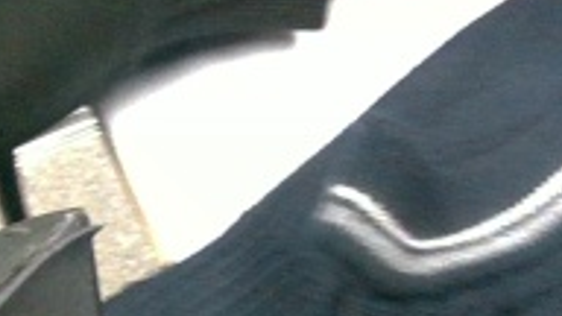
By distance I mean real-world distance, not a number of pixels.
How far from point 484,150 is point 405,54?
4.6 centimetres

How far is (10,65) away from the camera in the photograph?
0.514ft

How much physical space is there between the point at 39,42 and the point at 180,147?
0.137ft

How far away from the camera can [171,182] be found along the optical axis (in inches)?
6.58

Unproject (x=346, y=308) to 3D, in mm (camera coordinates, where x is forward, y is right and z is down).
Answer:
(126, 13, 30)

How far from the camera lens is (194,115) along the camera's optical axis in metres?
0.18

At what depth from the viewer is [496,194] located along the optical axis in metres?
0.14

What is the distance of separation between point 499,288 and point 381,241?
27 millimetres

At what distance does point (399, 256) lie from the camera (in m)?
0.13

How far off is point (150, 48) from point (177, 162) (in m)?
0.03

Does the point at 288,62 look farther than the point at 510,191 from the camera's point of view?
Yes

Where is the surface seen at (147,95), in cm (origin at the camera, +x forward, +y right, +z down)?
(18.8, -3.7, -1.8)

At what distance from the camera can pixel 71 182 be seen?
3.315 feet

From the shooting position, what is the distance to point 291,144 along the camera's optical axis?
0.17 m

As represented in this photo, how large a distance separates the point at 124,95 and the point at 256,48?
41 millimetres

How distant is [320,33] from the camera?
7.76 inches

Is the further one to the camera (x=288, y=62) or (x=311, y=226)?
(x=288, y=62)

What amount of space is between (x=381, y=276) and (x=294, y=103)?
6.8cm

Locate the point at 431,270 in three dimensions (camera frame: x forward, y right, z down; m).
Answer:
(0.127, 0.031, 0.023)

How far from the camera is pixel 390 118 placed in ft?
0.55
